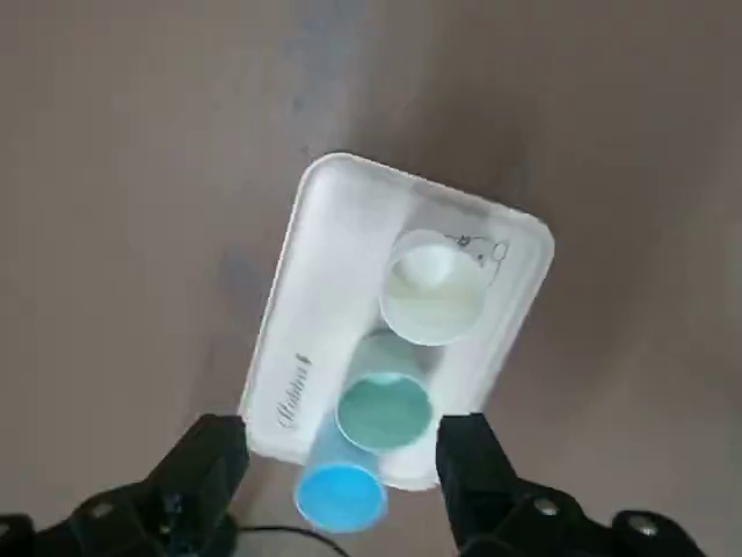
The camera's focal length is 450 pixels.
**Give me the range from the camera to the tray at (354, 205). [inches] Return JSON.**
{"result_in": 14.6}

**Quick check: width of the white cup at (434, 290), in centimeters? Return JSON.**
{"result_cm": 8.5}

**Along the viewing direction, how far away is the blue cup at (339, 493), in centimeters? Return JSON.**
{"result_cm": 41.4}

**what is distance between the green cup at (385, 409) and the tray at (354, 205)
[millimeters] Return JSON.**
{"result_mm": 179}

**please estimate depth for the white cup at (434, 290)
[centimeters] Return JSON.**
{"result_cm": 40.0}

